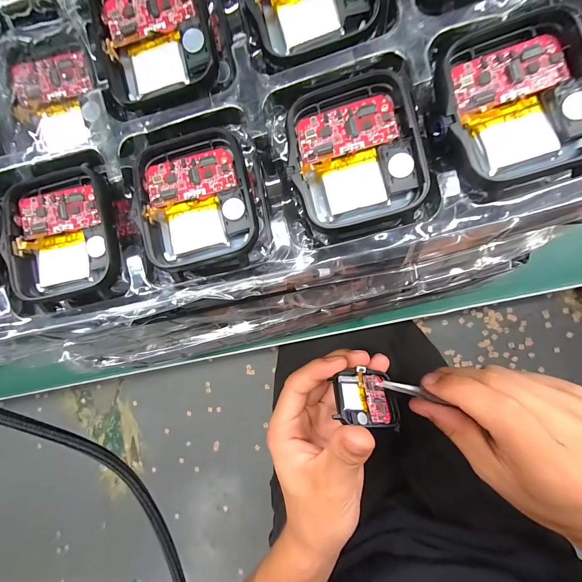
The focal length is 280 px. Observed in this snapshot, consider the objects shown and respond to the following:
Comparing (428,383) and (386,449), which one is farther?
(386,449)

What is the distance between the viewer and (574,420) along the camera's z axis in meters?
0.15

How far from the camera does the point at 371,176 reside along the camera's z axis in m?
0.09

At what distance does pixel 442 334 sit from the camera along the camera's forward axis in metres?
0.89

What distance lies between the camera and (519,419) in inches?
5.59

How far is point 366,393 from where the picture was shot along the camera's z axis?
0.622 feet

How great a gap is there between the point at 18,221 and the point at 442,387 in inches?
8.52

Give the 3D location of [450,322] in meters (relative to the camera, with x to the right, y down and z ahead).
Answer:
(0.497, 0.097, 0.887)

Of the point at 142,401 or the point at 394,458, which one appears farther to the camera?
the point at 142,401

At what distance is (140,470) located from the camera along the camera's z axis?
950mm

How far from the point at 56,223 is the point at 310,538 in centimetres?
23.2

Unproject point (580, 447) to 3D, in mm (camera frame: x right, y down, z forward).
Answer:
(145, 79, 145)

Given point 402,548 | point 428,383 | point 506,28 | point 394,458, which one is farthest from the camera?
point 394,458

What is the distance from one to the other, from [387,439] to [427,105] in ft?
1.18

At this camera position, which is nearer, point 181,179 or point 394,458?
point 181,179

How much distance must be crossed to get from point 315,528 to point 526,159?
22.5cm

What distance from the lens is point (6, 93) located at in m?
0.10

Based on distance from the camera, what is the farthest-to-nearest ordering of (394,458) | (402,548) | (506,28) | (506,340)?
(506,340), (394,458), (402,548), (506,28)

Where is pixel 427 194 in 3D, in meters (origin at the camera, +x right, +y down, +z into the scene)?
(0.039, -0.028, 0.082)

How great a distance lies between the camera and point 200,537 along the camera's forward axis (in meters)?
0.92

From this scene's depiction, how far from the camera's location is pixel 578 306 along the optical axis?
0.88 meters

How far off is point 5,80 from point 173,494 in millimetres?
1199

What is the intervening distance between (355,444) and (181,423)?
96.4cm
